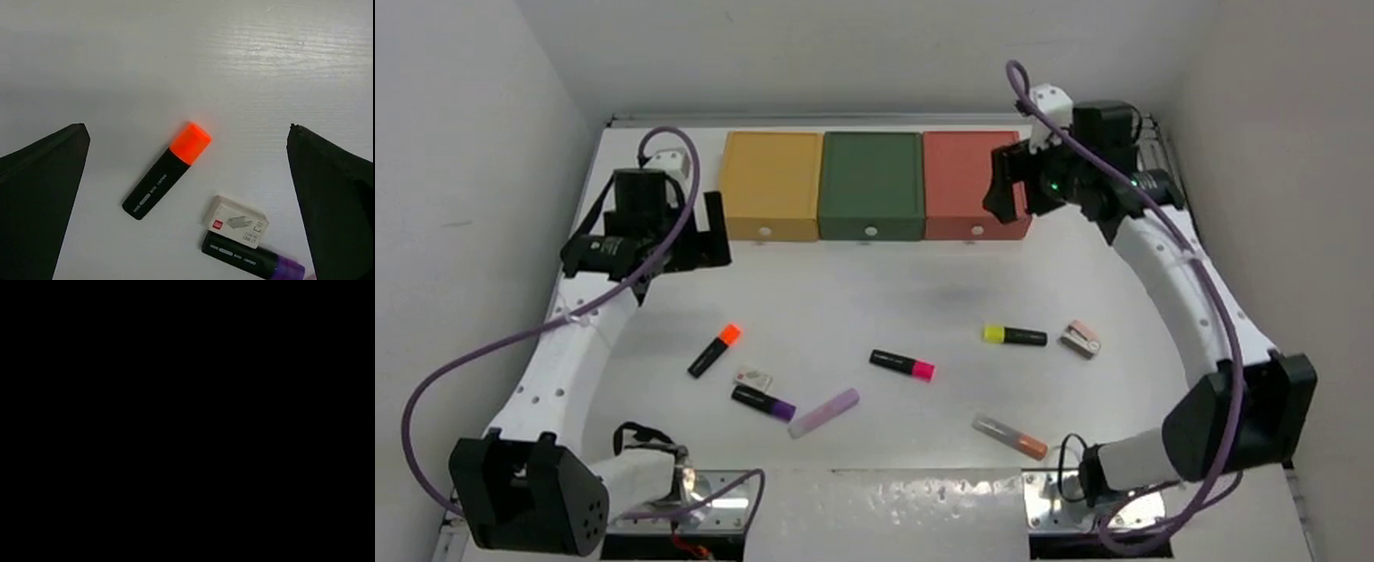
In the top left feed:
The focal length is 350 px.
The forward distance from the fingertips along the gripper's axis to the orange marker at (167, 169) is 7 centimetres.
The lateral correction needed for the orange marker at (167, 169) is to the left.
